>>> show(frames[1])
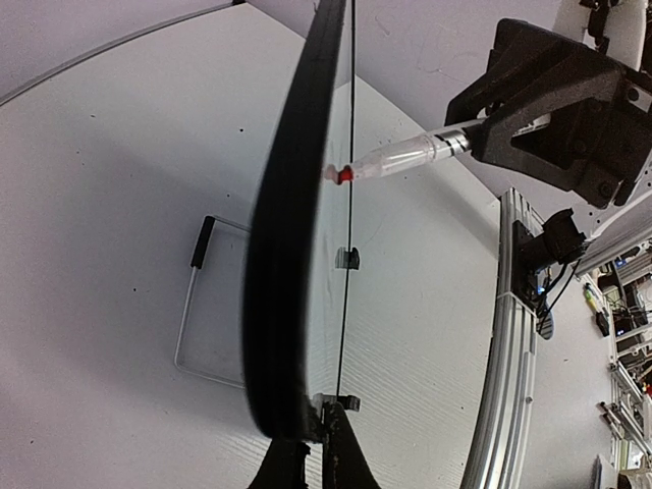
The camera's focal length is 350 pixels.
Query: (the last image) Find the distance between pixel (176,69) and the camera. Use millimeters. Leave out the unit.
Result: 427
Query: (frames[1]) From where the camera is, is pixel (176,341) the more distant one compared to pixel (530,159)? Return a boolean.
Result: True
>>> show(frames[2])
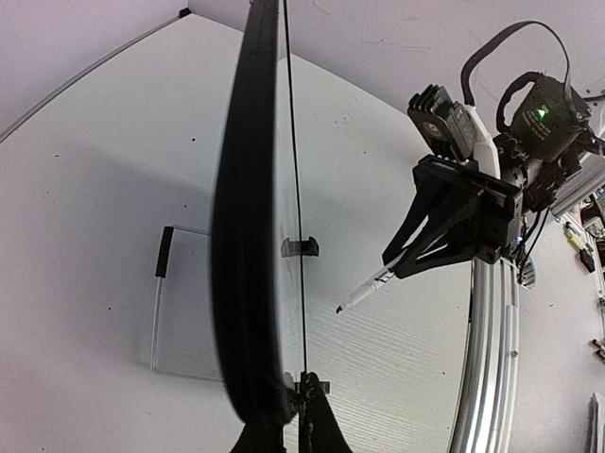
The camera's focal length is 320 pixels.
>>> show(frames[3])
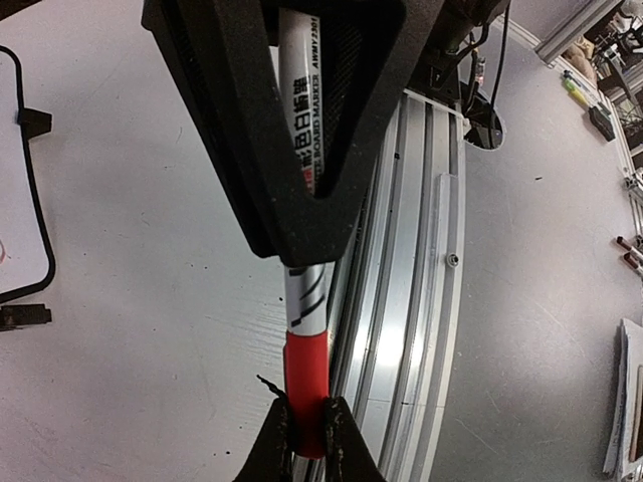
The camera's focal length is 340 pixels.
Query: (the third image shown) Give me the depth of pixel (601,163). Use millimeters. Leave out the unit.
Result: 429
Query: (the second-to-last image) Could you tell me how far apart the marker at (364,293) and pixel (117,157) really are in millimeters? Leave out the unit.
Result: 336
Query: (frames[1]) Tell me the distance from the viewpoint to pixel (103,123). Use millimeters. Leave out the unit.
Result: 333
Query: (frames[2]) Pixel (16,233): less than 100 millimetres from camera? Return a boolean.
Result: False
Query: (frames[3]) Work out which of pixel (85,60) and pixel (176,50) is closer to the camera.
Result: pixel (176,50)
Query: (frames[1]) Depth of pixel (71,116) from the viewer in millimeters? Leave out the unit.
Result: 315
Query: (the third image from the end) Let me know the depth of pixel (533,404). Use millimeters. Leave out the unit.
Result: 433
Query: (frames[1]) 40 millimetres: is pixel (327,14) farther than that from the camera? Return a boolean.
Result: True
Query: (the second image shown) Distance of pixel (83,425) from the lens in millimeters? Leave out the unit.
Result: 208
